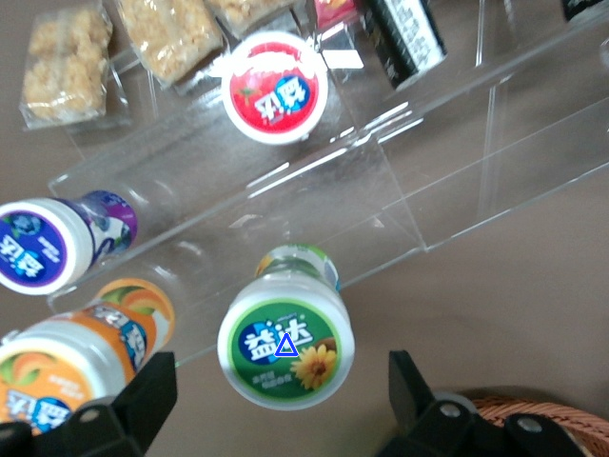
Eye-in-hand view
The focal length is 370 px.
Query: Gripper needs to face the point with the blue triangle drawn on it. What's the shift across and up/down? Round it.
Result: Right 0.00 meters / up 0.01 meters.
